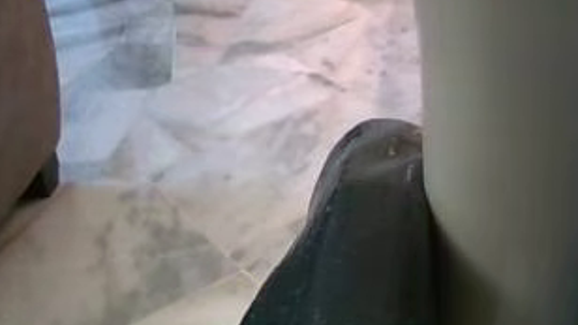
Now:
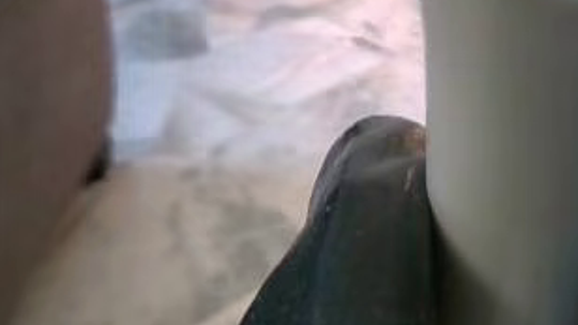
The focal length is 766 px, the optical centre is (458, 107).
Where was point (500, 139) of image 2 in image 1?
moved
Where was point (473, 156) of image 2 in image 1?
moved
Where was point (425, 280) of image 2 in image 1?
on the gripper
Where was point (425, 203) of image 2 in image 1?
on the gripper
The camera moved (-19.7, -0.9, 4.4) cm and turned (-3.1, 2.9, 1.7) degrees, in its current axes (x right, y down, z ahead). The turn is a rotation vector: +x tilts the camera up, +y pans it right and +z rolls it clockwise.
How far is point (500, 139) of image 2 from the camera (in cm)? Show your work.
Same point in image 1: it moved, so can't triangulate
Estimated depth ≈ 6.5 cm
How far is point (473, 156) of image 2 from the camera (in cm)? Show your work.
Same point in image 1: it moved, so can't triangulate
Estimated depth ≈ 6.7 cm
